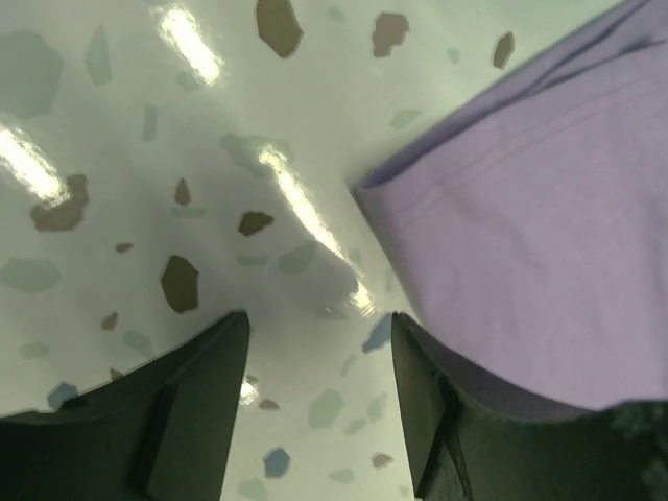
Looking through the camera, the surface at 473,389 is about 8cm away.
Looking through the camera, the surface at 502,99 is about 16cm away.
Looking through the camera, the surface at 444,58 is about 15cm away.
